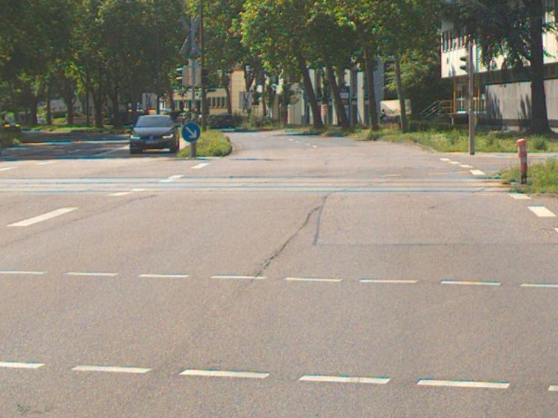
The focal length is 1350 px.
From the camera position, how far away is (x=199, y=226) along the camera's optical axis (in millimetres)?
17105

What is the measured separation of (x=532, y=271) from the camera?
40.1ft

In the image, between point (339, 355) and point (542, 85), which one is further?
point (542, 85)

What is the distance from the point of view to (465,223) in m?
16.9

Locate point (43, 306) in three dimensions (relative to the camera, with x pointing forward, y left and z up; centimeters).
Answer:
(1066, 176, -69)

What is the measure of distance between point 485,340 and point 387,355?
820 millimetres

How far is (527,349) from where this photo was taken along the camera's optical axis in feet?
27.5

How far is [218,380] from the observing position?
762 cm

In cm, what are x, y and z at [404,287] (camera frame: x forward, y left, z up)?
(1125, -104, -63)

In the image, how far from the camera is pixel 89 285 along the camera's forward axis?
11832 millimetres

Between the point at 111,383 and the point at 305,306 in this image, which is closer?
the point at 111,383

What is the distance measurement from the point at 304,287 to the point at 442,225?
18.1 feet

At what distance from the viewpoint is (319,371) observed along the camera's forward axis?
7970 millimetres

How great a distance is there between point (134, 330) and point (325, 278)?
9.46 feet

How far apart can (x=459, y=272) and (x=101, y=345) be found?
4237 mm

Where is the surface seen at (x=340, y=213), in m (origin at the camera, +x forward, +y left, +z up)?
(18.53, -0.85, -0.06)

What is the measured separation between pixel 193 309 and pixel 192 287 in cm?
115

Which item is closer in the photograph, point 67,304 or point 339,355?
point 339,355

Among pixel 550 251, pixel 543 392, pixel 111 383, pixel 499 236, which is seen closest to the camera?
pixel 543 392

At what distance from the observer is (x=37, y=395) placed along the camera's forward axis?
735cm

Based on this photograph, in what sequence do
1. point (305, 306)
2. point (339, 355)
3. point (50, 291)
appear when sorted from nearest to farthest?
point (339, 355) < point (305, 306) < point (50, 291)

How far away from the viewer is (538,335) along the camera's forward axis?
876 cm

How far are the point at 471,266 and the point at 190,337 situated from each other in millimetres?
4243
